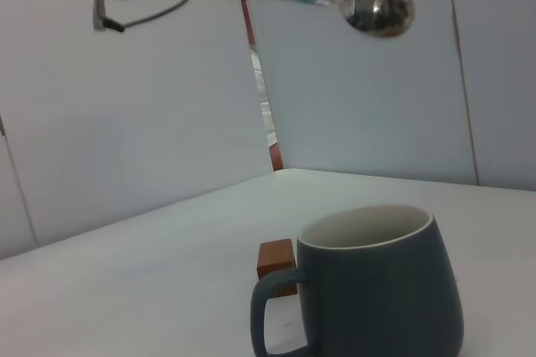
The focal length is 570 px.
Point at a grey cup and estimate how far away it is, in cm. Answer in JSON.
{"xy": [382, 314], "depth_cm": 30.5}
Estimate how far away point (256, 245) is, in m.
0.63
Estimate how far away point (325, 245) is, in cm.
35.2
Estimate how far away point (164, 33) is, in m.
0.89
